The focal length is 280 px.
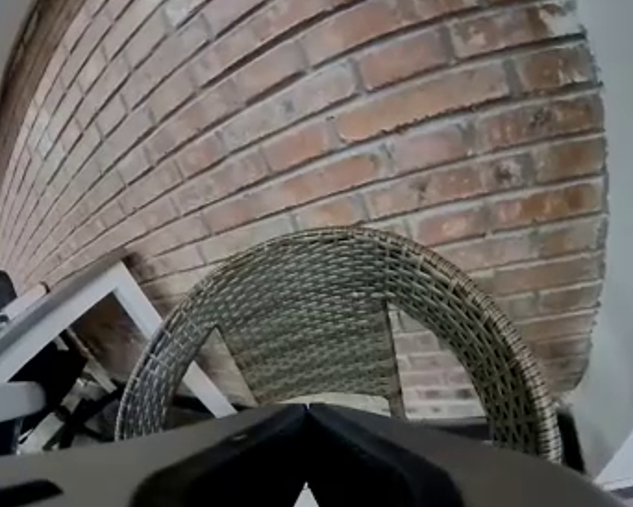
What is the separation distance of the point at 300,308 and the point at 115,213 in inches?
22.47

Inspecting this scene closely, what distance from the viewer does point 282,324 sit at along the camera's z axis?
16.70 inches

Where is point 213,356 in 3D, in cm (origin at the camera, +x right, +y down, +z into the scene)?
(-30.9, 30.7, 78.2)

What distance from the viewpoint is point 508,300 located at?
414 millimetres

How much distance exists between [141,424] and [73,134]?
70.0 cm

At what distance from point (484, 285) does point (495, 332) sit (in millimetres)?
241

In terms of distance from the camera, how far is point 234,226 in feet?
1.727

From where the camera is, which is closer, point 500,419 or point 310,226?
point 500,419

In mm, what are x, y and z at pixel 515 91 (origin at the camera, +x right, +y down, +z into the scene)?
(247, -205, 284)

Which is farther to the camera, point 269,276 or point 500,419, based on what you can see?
point 269,276

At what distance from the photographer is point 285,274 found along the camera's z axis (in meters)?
0.411

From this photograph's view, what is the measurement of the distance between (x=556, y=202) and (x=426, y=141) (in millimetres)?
205

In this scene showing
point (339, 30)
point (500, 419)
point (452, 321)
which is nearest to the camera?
point (500, 419)

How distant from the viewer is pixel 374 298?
0.351m

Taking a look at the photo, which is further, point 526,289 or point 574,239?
point 526,289

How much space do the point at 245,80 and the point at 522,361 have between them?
48.3 centimetres

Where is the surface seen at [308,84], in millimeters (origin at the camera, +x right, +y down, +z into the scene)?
(-11, -238, 363)

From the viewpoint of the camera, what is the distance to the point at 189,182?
1.667 feet

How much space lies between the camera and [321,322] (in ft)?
1.320

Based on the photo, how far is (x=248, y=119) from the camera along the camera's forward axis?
0.414m

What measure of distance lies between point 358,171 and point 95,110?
59.6cm

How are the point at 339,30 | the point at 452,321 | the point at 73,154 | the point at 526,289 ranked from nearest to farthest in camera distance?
the point at 452,321 → the point at 339,30 → the point at 526,289 → the point at 73,154

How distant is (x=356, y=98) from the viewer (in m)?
0.355
